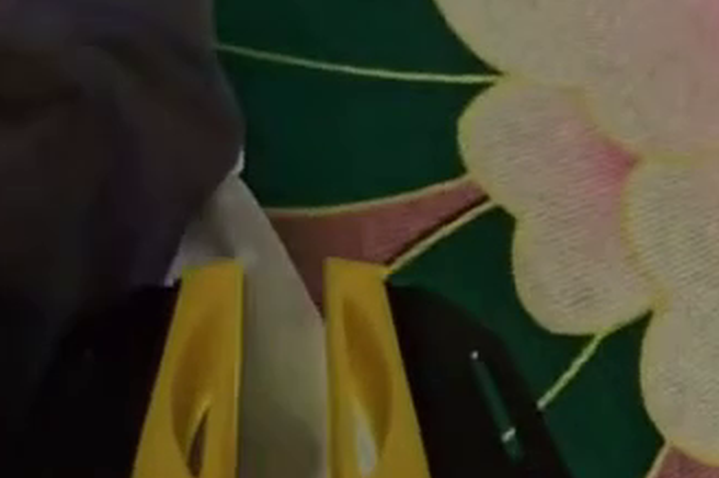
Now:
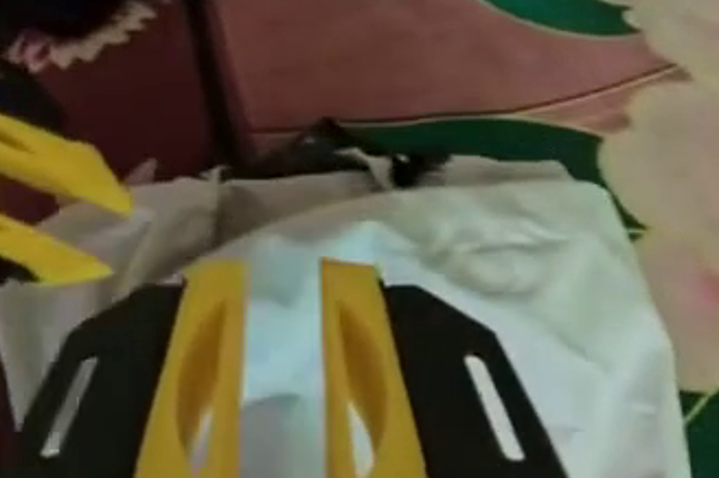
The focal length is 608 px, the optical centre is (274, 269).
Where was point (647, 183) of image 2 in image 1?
[503, 5]
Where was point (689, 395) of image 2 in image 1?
[571, 337]
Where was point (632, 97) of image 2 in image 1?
out of view
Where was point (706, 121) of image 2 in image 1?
out of view
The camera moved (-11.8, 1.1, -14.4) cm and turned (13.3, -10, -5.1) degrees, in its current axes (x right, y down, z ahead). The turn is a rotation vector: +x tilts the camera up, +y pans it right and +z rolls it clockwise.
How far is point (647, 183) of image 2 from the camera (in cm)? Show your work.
Match in image 1: (503, 5)
Lens distortion: too large to triangulate
Estimated depth: about 44.0 cm
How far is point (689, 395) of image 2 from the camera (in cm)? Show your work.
Match in image 1: (571, 337)
Lens distortion: too large to triangulate
Estimated depth: about 35.8 cm
